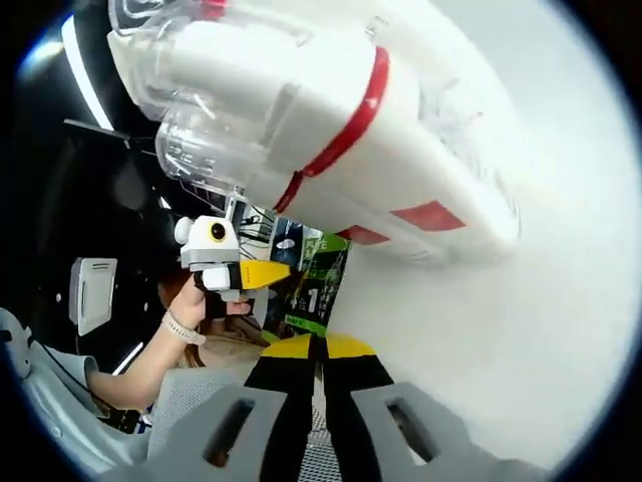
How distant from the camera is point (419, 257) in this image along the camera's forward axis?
8.2 cm

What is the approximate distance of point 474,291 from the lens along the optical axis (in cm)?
6.7

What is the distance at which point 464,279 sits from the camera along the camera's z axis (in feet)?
0.24

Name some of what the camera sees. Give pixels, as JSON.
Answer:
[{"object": "clear plastic holder", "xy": [201, 141]}]

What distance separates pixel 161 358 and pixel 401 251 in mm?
356

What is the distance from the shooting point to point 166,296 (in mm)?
491

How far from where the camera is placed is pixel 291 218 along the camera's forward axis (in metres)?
0.07

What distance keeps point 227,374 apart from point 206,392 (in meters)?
0.04

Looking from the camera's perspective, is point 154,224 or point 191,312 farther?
point 154,224

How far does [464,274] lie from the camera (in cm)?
7.4

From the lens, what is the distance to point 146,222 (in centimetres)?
228.4

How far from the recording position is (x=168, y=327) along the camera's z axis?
22.9 centimetres

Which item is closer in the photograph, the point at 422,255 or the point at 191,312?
the point at 422,255

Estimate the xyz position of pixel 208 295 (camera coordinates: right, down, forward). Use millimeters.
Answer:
(-144, 72, 241)

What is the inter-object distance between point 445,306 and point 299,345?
0.234 ft

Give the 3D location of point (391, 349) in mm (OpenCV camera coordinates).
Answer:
(38, 58, 96)

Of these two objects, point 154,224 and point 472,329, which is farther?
point 154,224

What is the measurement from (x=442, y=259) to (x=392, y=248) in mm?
24
